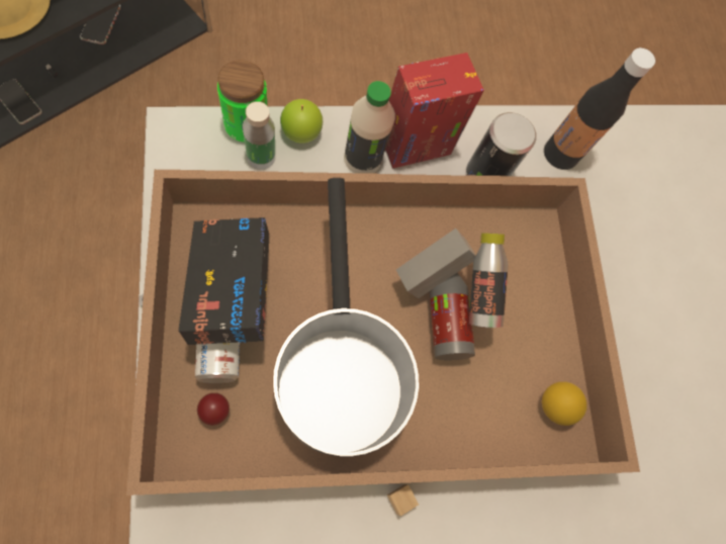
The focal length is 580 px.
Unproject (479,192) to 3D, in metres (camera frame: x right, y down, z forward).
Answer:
(0.169, -0.115, 0.843)

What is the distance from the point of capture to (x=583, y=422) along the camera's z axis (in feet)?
2.62

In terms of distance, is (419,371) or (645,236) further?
(645,236)

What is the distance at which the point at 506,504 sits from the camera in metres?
0.75

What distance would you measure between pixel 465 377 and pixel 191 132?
21.10 inches

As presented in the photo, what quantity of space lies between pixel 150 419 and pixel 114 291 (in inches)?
37.67

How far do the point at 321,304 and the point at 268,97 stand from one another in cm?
117.6

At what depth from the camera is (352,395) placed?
2.518ft

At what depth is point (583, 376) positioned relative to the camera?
820 millimetres

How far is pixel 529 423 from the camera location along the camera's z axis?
31.06 inches

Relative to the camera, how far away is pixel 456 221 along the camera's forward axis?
0.87 m

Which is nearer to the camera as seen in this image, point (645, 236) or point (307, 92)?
point (645, 236)

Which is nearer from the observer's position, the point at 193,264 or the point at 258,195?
the point at 193,264

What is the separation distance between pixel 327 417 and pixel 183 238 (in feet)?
1.04

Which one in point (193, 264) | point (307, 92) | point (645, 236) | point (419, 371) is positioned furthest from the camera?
point (307, 92)

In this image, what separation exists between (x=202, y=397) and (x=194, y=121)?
1.369 feet

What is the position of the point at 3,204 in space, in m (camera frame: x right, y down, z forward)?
(-0.984, -0.184, 1.586)

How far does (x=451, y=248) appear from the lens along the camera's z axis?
756 mm

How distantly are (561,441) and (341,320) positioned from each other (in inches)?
13.40

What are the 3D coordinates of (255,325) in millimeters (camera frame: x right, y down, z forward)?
(-123, 61, 666)

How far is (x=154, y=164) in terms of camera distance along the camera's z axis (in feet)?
2.78

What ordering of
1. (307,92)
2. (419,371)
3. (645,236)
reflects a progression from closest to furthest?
(419,371), (645,236), (307,92)

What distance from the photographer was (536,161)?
0.93 m
